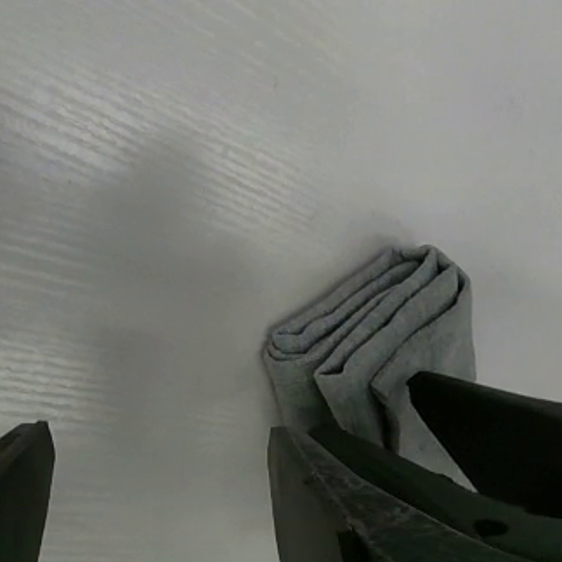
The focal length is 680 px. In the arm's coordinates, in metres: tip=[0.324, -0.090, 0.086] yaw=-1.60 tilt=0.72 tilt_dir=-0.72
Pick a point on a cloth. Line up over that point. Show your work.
Cloth: pixel (344, 358)
Where the gripper would land: (46, 341)
Offset right in the picture ≈ 0.102 m
Offset up in the picture ≈ -0.016 m
Picture right, in the arm's axes = (cos(yaw), sin(yaw)) = (cos(-1.60), sin(-1.60)) = (-0.029, -1.000)
Picture up, in the arm's axes = (-sin(yaw), cos(yaw)) = (1.000, -0.029)
Move = offset right × picture right + offset up × picture up = 0.102 × (-0.029, -1.000) + (-0.016) × (1.000, -0.029) = (-0.019, -0.102) m
Target = tip + move = (0.324, -0.090) + (-0.019, -0.102) = (0.305, -0.192) m
Length of the move = √((-0.019)² + (-0.102)²) = 0.104 m
Already lined up (within 0.02 m)? 0.104 ≥ 0.02, so no
